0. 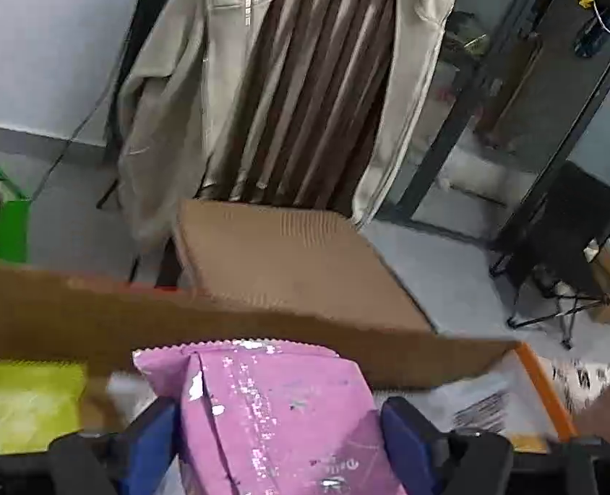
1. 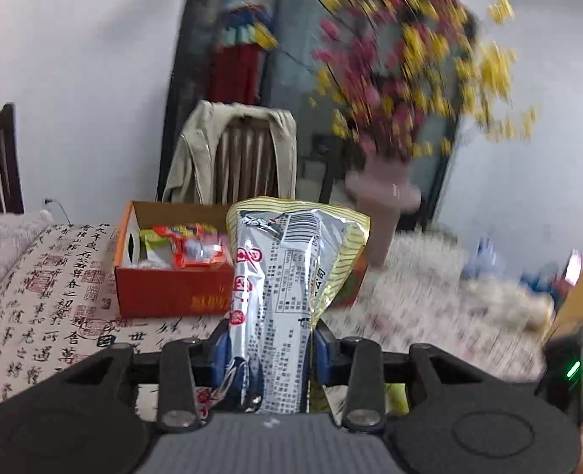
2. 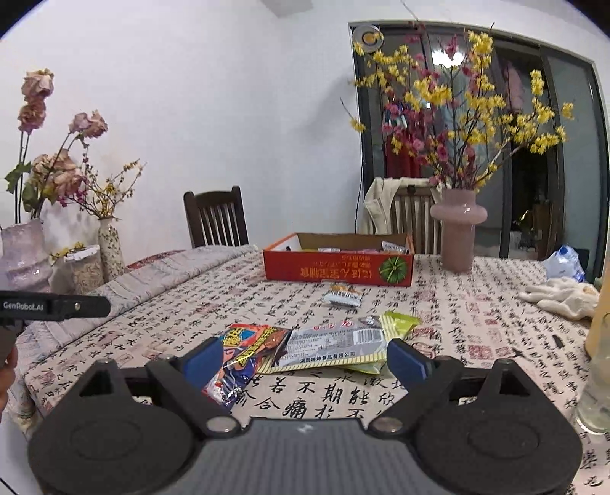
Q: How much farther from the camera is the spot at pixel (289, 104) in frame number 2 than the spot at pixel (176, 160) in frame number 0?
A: 94 cm
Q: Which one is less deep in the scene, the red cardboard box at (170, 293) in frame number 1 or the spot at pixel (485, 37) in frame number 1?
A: the red cardboard box at (170, 293) in frame number 1
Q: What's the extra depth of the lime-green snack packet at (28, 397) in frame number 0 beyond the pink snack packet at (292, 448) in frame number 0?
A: 9 cm
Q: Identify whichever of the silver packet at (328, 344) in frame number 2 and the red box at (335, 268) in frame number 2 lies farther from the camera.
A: the red box
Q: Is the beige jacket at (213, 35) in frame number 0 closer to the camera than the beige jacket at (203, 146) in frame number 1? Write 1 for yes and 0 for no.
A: 1
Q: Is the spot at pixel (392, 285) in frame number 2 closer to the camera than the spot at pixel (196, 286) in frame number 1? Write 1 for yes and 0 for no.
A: 0
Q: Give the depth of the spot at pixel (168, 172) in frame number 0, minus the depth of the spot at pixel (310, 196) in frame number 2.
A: -110 cm
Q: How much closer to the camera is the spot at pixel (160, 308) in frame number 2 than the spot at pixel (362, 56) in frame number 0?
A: 44 cm
